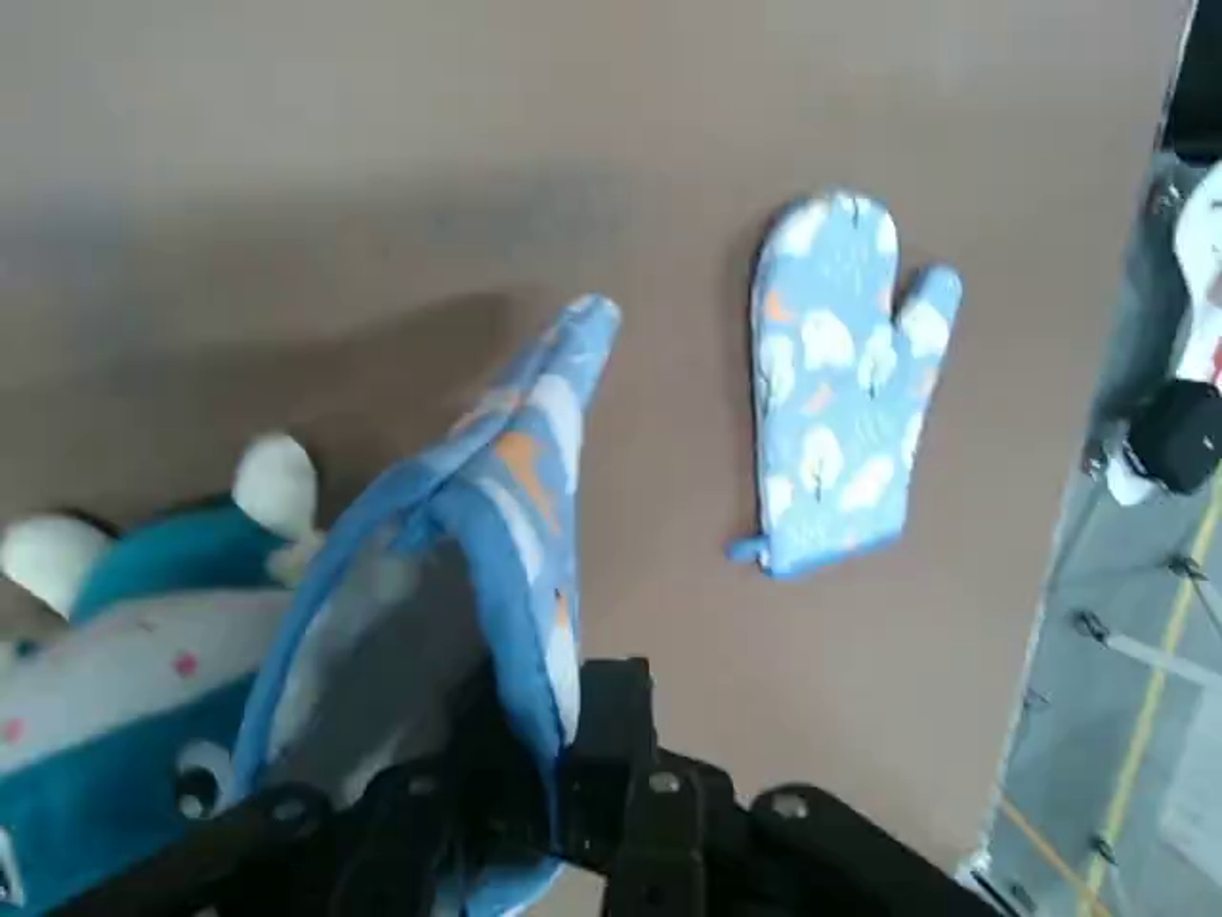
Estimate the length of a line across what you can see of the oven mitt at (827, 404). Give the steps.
Physical size ≈ 25.8 cm
Opposite edges: (784, 576), (878, 204)
Apparent size = √((878 - 784)² + (576 - 204)²) = 384 px
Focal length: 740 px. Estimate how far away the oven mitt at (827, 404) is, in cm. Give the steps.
Depth = focal length · physical size / apparent size = 740 · 25.8 / 384 = 49.7 cm
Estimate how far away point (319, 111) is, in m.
0.33
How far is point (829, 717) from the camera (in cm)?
65.8
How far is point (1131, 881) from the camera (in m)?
2.87
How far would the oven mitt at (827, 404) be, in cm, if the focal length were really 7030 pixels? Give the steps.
Depth = focal length · physical size / apparent size = 7030 · 25.8 / 384 = 472.3 cm
